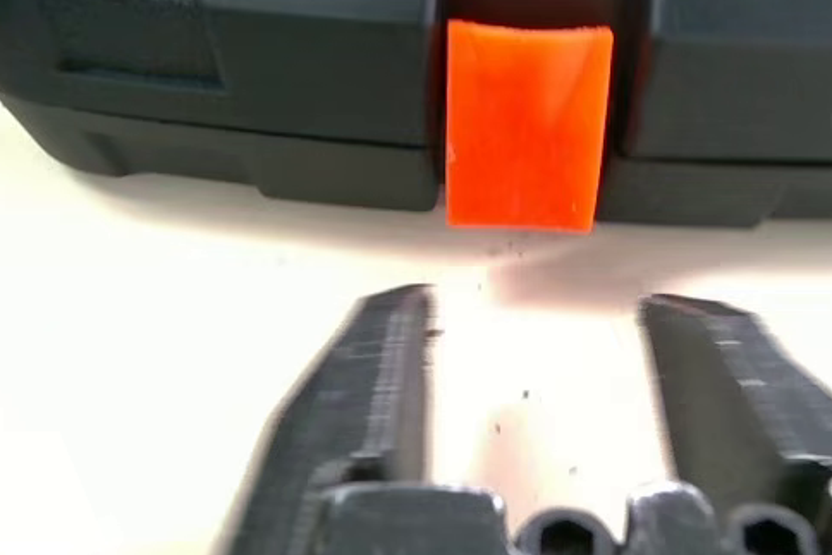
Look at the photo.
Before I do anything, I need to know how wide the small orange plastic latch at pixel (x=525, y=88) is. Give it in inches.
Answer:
Probably around 1.1 inches.
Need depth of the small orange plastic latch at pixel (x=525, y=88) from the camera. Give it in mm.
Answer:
It's roughly 114 millimeters from the lens.
